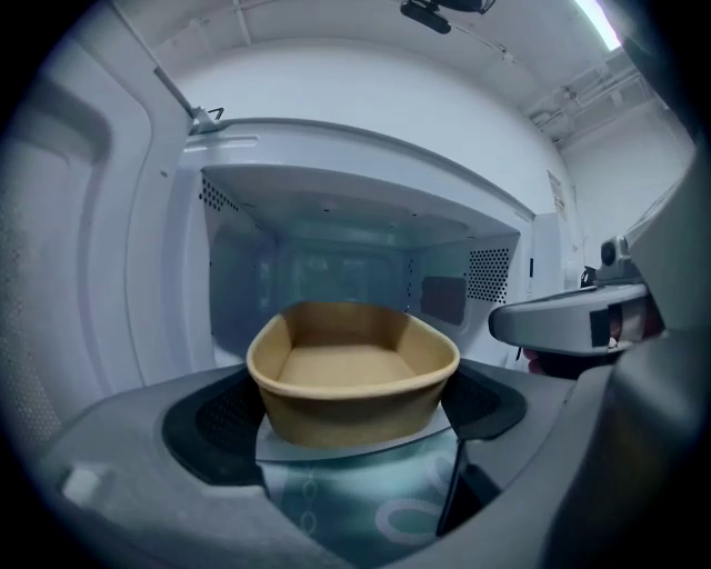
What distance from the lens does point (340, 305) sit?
0.208m

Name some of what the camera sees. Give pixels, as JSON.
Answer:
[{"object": "empty tan food container", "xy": [352, 372]}]
